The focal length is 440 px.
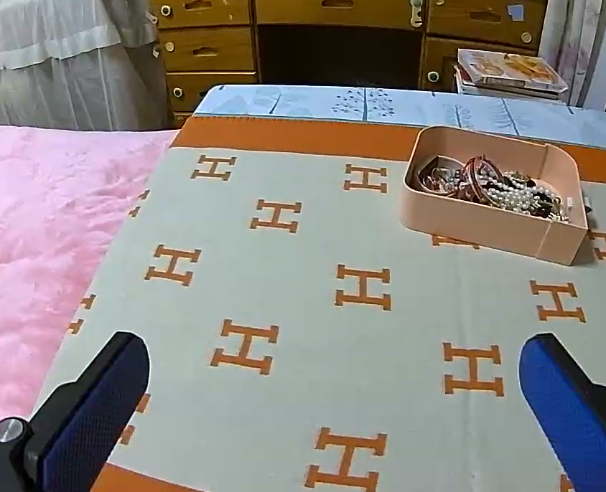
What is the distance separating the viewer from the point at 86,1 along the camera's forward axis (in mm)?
1104

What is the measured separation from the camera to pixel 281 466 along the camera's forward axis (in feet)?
0.880

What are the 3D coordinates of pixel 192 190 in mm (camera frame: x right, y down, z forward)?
(-123, -60, 474)

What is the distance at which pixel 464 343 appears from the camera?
322mm

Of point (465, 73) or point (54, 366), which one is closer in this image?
point (54, 366)

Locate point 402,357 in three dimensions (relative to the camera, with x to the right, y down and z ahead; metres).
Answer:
(0.074, 0.085, 0.320)

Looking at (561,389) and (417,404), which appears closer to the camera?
(561,389)

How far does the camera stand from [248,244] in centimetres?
41.1

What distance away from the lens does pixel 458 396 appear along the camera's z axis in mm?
292

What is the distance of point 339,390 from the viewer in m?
0.305

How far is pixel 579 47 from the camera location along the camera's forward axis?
3.179 ft

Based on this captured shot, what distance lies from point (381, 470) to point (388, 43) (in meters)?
1.387

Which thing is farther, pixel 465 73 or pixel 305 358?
pixel 465 73

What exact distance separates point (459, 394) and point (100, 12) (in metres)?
1.405

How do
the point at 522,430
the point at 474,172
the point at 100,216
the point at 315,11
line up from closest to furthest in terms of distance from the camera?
1. the point at 522,430
2. the point at 474,172
3. the point at 100,216
4. the point at 315,11

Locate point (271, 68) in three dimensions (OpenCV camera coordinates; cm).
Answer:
(-10.9, -57.4, 135.2)

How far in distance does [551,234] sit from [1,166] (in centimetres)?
97.2

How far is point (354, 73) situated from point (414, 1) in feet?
1.572

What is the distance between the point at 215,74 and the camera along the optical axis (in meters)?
1.334

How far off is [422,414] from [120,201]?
22.57 inches

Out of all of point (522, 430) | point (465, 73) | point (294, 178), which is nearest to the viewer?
point (522, 430)

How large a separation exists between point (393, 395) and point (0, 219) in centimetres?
72.2

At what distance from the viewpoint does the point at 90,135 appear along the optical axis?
82.9 centimetres
